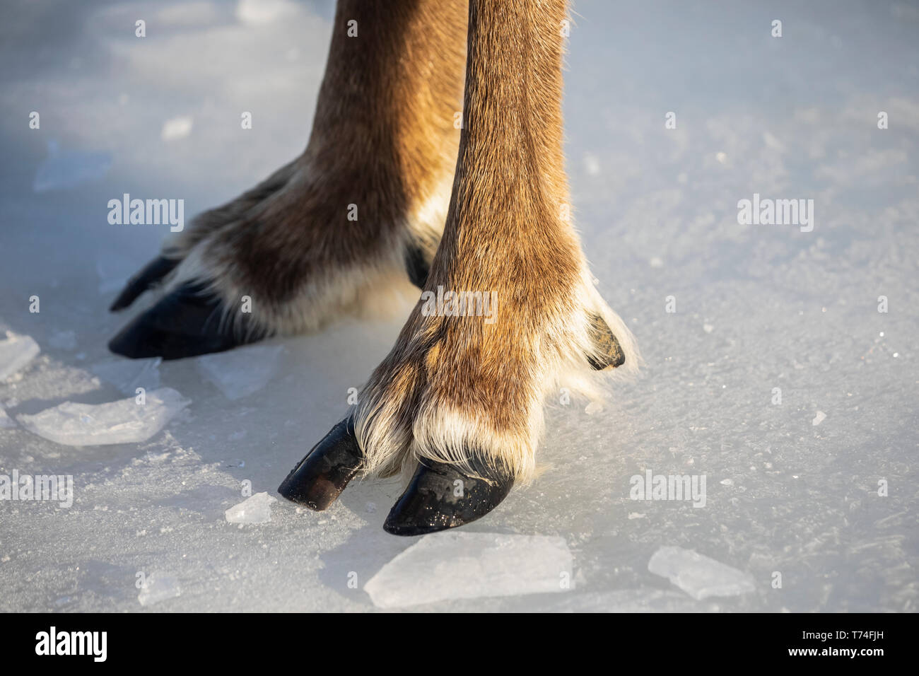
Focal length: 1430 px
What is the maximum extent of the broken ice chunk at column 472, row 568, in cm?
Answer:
approx. 9.5 centimetres
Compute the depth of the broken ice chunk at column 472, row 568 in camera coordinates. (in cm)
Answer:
approx. 64.9 centimetres
